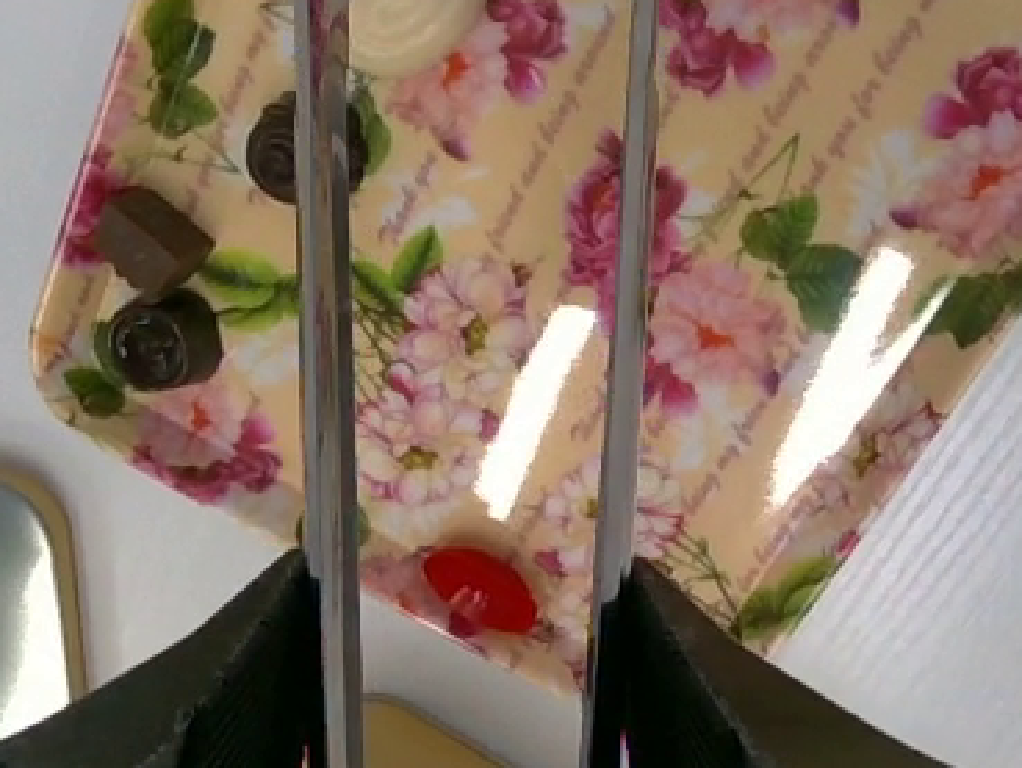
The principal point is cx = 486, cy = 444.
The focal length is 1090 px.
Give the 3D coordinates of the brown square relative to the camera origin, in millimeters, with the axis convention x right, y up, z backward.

(-83, 51, -267)

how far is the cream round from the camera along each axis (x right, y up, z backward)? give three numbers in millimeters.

(-15, 99, -244)

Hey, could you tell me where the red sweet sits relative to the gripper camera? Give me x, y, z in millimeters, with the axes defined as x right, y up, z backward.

(-1, -39, -290)

